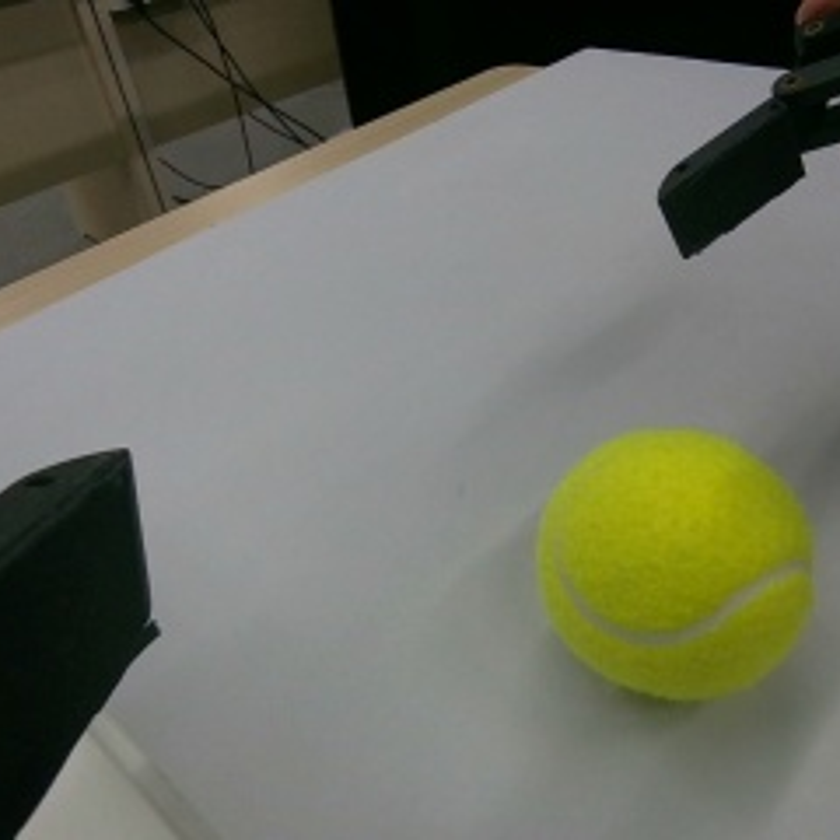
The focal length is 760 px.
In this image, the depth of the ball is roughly 165 mm.
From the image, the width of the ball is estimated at 62 mm.
